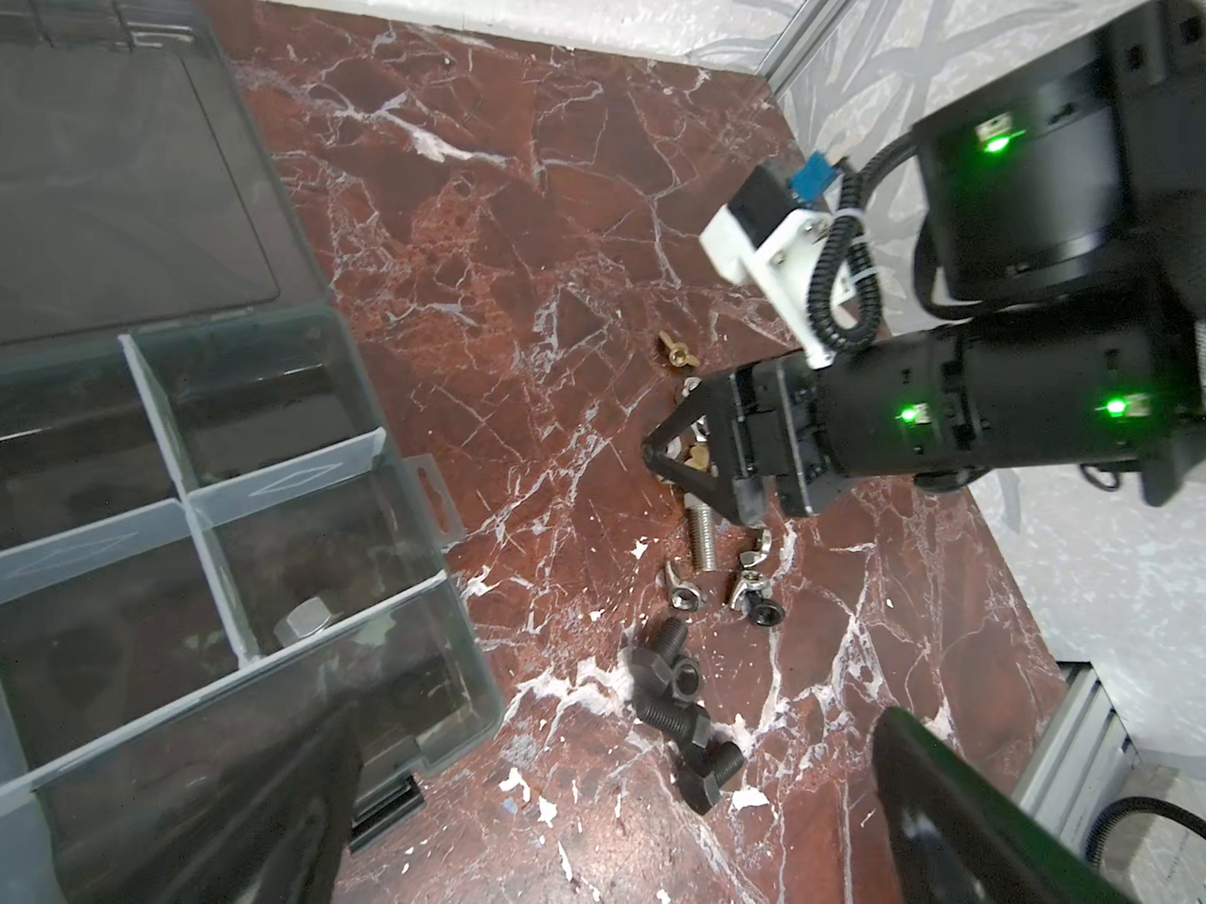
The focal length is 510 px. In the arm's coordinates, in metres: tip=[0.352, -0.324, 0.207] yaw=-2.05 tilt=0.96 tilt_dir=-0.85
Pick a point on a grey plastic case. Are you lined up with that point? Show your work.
Grey plastic case: pixel (79, 197)
Where the gripper would land, going straight down: (432, 706)
Error right in the image ≈ -0.192 m
Error up in the image ≈ 0.211 m
Image right, in the arm's axes = (cos(yaw), sin(yaw)) = (cos(-2.05), sin(-2.05)) = (-0.461, -0.887)
Image up, in the arm's axes = (-sin(yaw), cos(yaw)) = (0.887, -0.461)
Move = error right × image right + error up × image up = -0.192 × (-0.461, -0.887) + 0.211 × (0.887, -0.461) = (0.276, 0.073) m
Target = tip + move = (0.352, -0.324) + (0.276, 0.073) = (0.628, -0.251) m
Distance to move = √(0.276² + 0.073²) = 0.285 m
Lined up (within 0.02 m)? 0.285 ≥ 0.02, so no
